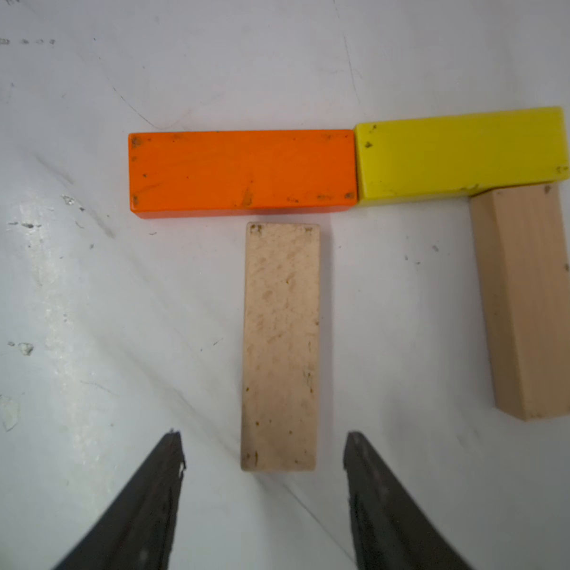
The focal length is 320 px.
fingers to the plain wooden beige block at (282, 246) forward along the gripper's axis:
2.1 inches
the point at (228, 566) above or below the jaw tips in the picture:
below
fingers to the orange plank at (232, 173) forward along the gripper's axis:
2.6 inches
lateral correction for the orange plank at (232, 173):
left
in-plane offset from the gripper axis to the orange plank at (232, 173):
0.5 inches left, 2.6 inches up
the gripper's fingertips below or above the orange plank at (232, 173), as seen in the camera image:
below
